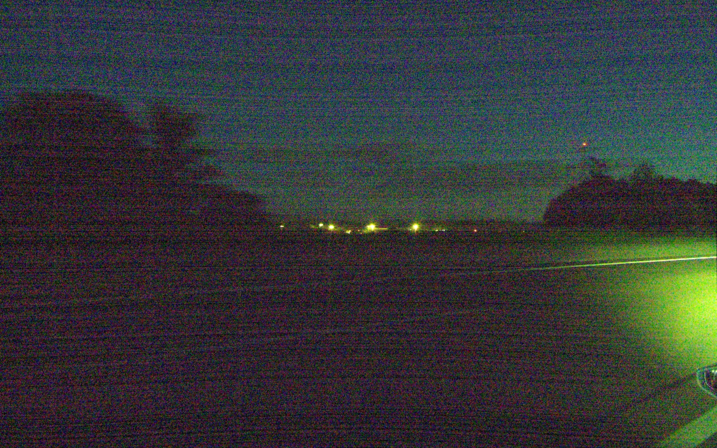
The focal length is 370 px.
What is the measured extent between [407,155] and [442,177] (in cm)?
543

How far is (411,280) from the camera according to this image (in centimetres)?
987

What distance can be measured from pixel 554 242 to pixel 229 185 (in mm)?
47130

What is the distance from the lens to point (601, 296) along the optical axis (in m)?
8.07

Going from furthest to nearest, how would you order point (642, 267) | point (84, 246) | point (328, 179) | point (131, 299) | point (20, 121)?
point (20, 121) → point (328, 179) → point (642, 267) → point (84, 246) → point (131, 299)

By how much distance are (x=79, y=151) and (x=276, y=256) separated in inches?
1796

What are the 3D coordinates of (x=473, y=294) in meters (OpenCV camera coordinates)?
(2.49, 1.43, 8.13)

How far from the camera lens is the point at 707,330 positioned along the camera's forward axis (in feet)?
18.4

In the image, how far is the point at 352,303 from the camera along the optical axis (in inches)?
272

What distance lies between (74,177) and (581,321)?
2233 inches

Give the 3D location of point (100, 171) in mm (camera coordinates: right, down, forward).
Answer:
(-35642, -7229, 50247)

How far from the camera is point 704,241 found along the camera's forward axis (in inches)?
954

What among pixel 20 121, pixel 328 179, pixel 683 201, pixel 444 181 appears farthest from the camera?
pixel 683 201

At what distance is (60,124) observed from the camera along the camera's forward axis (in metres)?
43.9

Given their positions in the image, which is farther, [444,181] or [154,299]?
[444,181]

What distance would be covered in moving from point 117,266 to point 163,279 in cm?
94

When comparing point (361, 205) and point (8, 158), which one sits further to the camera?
point (8, 158)

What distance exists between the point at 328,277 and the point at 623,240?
17216 mm

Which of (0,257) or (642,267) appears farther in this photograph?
(642,267)

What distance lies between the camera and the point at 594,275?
11765 mm

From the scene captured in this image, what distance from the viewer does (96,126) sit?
5271cm

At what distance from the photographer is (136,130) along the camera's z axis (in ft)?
163

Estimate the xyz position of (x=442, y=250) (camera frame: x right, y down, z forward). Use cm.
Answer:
(279, 79, 1262)
